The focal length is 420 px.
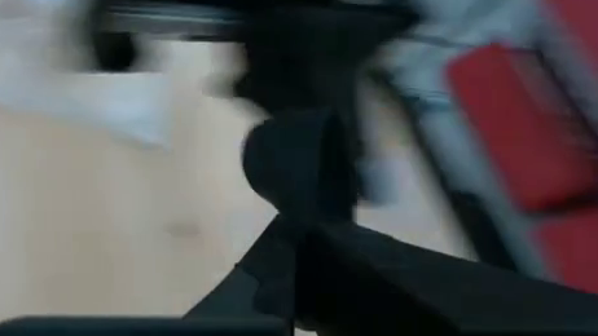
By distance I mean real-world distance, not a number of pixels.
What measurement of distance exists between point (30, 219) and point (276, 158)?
8.48 inches

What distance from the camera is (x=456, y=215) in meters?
0.51

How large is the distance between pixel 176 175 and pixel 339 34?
0.20 m

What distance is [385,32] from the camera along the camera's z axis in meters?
0.18

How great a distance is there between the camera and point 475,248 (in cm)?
49.6

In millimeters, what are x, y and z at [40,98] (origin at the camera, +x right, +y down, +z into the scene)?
(-189, -51, 286)

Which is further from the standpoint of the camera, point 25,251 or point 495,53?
point 495,53

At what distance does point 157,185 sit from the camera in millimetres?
310

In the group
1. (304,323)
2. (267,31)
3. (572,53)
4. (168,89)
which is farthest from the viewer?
(572,53)

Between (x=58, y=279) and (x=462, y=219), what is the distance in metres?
0.42

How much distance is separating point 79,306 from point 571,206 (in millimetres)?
1314

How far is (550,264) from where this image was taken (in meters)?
1.23

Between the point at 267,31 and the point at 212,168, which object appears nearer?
the point at 267,31

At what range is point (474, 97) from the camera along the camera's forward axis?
1.40 metres

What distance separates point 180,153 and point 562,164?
48.66 inches

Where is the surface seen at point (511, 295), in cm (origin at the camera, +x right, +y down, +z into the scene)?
(2.6, 1.6, 5.4)

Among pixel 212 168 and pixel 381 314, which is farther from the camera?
pixel 212 168

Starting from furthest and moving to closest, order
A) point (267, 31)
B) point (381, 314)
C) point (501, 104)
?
point (501, 104) → point (267, 31) → point (381, 314)

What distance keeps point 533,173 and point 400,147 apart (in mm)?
945

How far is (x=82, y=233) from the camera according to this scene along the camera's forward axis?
26.3cm

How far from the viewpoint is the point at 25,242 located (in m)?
0.24

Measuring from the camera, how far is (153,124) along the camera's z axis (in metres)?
0.33

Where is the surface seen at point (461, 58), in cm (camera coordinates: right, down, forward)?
(53.1, -36.2, 142.9)
